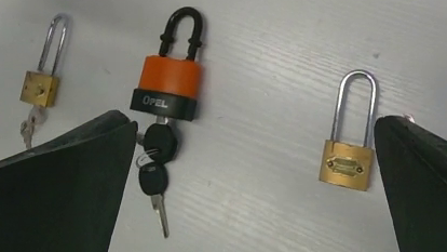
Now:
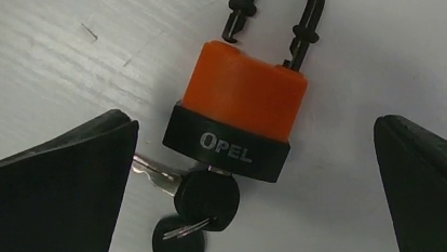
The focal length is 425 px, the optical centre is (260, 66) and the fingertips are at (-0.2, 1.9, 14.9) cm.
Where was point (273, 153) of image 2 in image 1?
[186, 104]
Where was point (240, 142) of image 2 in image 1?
[161, 97]
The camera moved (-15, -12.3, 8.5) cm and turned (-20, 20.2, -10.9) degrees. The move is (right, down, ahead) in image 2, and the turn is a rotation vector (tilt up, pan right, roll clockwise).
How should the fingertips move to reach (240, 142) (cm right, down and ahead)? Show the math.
Same point in image 1: (161, 97)
Lens distortion: small
Corrected for the turn = (161, 97) rotated by (20, -20.2, 10.9) degrees = (-19, -104)
Parallax in x = -19 − 240 = -259 px
Pixels from centre = -19 − 260 = -279 px
Depth = (focal length × move right − pixels from centre × move ahead) / parallax = (425 × (-15) − (-279) × 8.5) / (-259) = (-6375 − (-2371.5)) / (-259) = -4003.5 / (-259) = 15.5 cm
Right of the camera = (x − centre x) × depth / focal length = (240 − 260) × 15.5 / 425 = -0.7 cm
Down from the camera = (y − centre y) × depth / focal length = (142 − 66) × 15.5 / 425 = 2.8 cm
Offset = (right, down, depth) − fingertips = (-0.7, 2.8, 15.5) − (-0.2, 1.9, 14.9) = (-0.5, 0.9, 0.6) cm
Is that point where the fingertips would close? maybe
